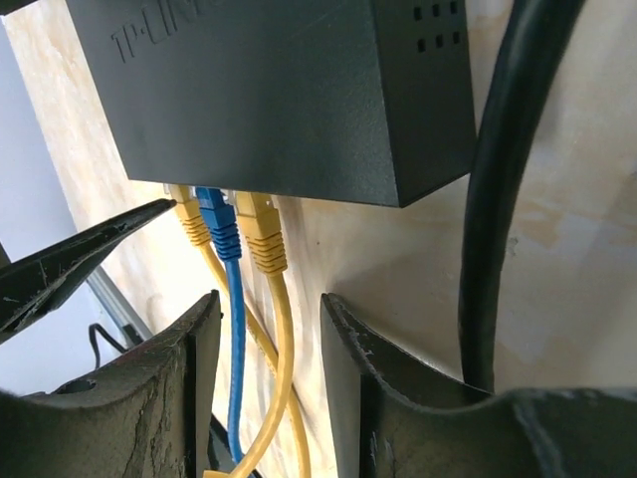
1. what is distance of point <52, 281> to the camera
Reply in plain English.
About 13.4 cm from the camera.
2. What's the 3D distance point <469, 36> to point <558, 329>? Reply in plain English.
Around 6.1 cm, point to point.
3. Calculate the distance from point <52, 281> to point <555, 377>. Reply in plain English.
The distance is about 14.5 cm.
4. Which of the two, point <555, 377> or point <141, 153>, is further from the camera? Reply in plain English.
Point <141, 153> is the more distant one.
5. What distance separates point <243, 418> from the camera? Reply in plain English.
Looks like 28.7 cm.
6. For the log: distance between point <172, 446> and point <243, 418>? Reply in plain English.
~23.1 cm
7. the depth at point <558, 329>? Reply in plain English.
Estimated at 9.2 cm.
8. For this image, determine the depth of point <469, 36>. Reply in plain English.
Roughly 8.2 cm.
